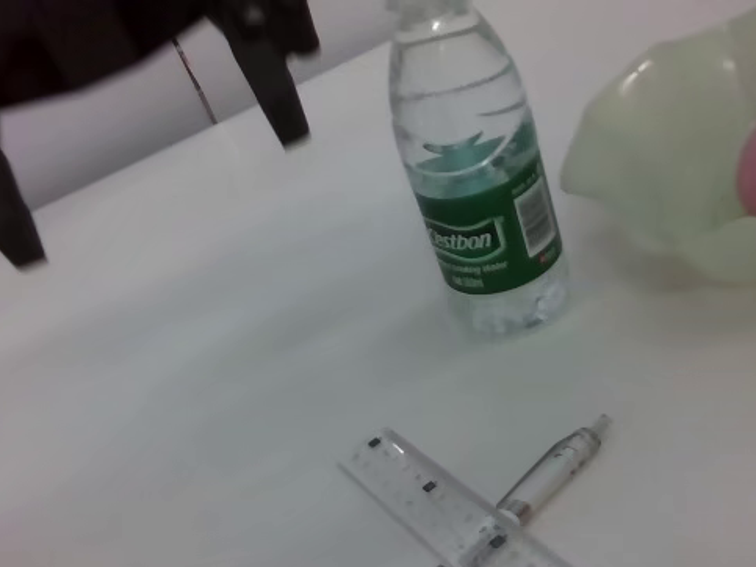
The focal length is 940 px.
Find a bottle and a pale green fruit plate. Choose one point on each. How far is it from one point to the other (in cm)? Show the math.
Bottle: pixel (482, 205), depth ≈ 40.8 cm
Pale green fruit plate: pixel (655, 157), depth ≈ 49.3 cm
Difference in the image plane ≈ 10.5 cm
Depth difference = 49.3 - 40.8 = 8.5 cm
Total distance = √(difference in the image plane² + depth difference²) = √(10.5² + 8.5²) = 13.5 cm
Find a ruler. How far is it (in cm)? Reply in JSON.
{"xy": [475, 541], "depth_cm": 36.1}
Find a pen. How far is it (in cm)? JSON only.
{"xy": [561, 472], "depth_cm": 37.0}
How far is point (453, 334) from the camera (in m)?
0.472
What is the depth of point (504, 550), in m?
0.352
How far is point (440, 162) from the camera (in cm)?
40.1
